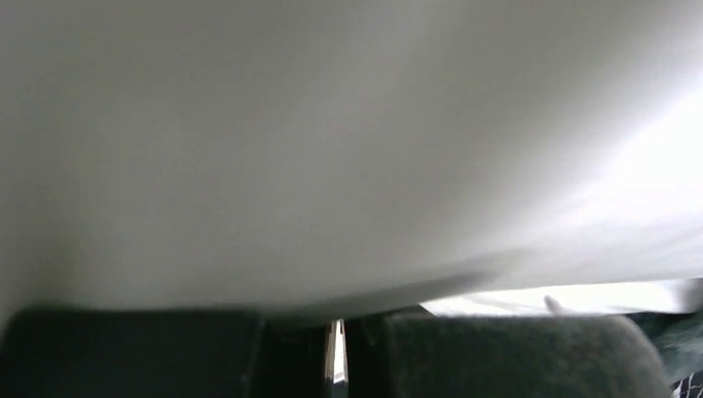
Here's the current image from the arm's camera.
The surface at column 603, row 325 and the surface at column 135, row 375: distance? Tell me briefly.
Best guess: 1.4 inches.
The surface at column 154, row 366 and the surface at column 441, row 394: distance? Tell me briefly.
Best guess: 0.8 inches.
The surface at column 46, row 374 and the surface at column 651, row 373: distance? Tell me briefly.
Best guess: 1.7 inches.
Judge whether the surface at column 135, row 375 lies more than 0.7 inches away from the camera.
yes
